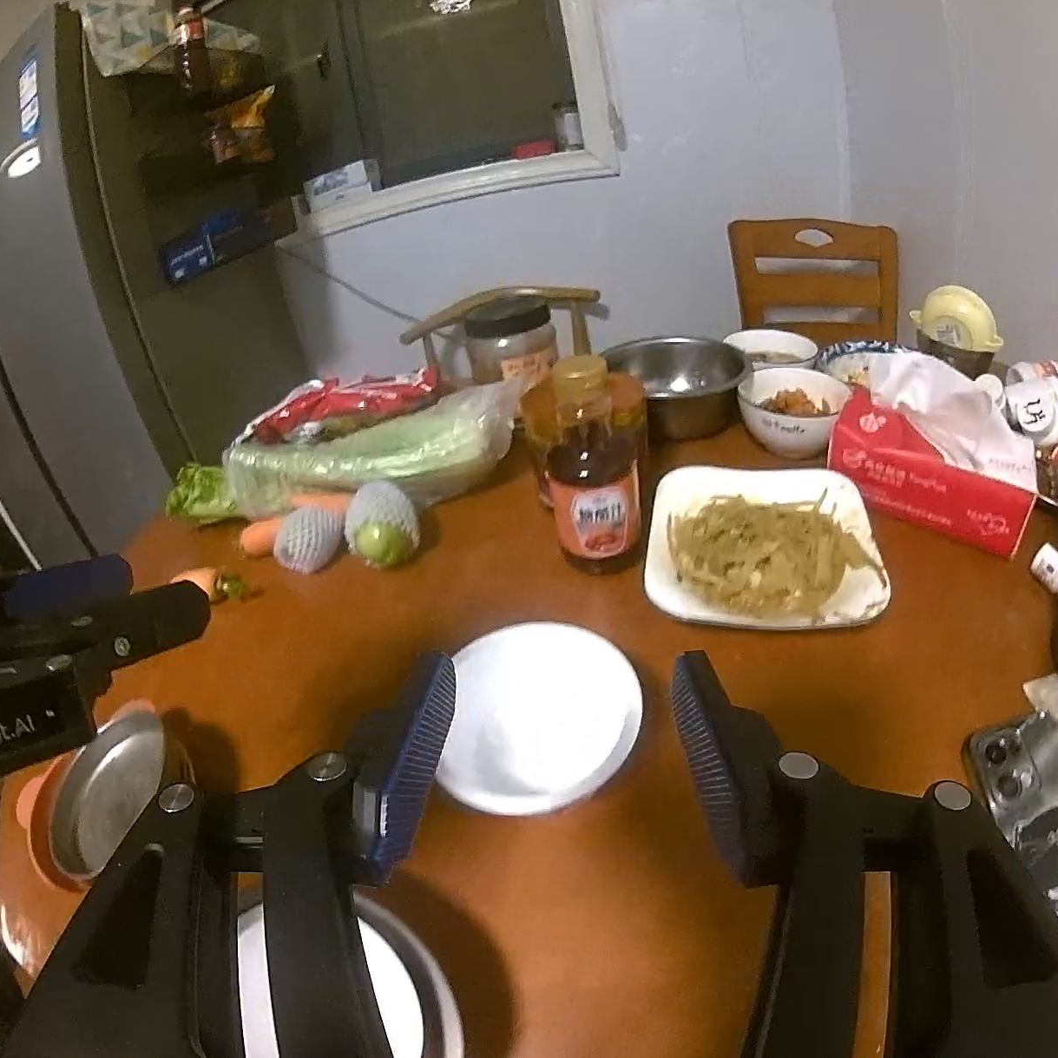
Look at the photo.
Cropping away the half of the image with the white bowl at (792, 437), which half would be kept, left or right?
left
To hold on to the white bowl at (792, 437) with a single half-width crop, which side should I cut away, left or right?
left
